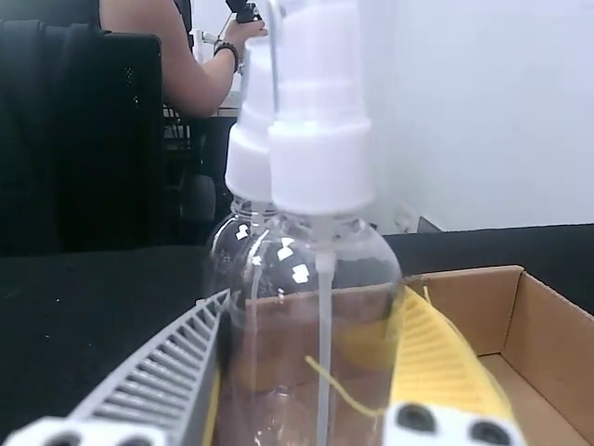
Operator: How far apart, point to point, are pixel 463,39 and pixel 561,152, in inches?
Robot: 17.2in.
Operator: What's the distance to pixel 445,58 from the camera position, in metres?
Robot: 1.197m.
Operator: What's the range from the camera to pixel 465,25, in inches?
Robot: 43.3in.
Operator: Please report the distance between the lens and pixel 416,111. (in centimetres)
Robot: 137.5cm.
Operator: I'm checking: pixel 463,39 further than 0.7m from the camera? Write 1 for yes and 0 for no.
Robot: 1
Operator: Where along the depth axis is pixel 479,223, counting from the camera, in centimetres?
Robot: 112.3cm.
